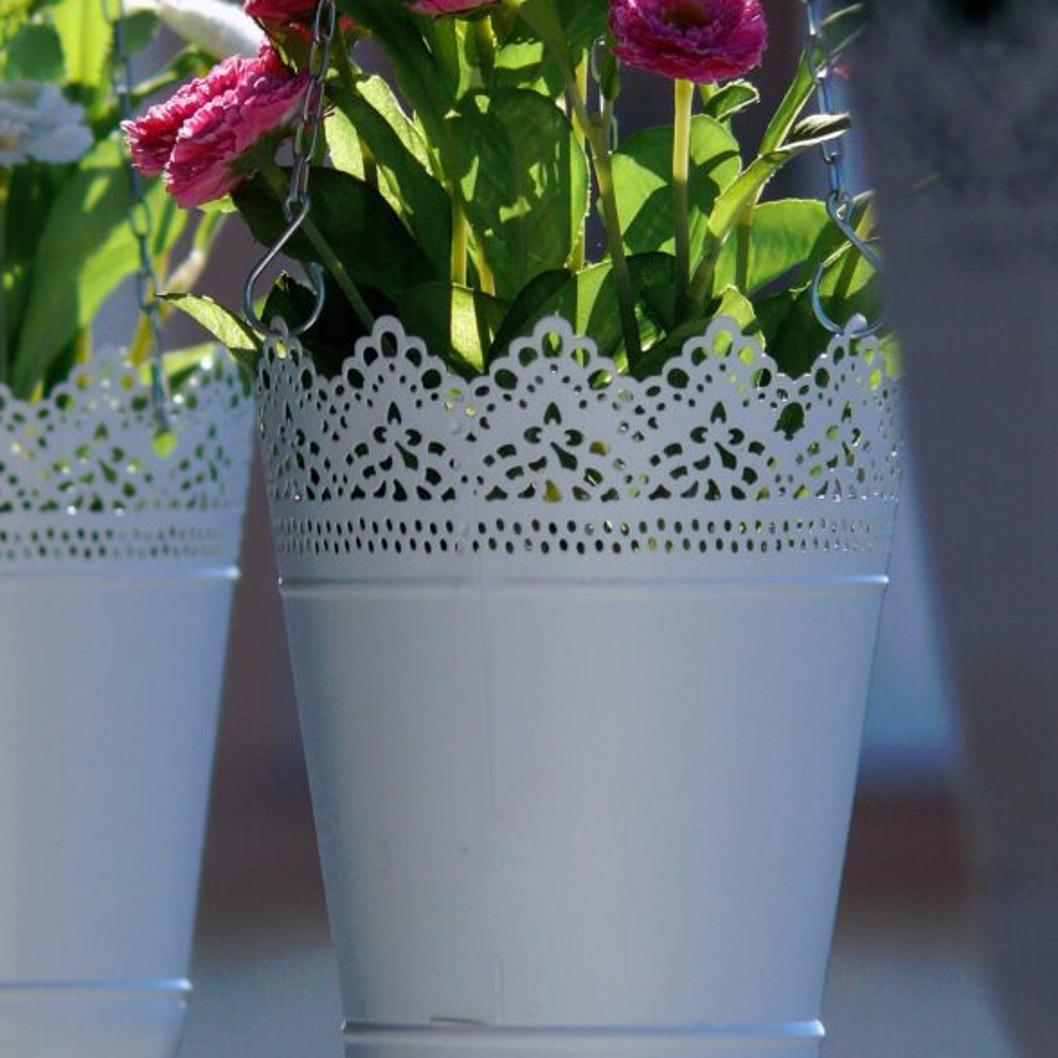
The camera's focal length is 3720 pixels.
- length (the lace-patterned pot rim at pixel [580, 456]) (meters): 0.129
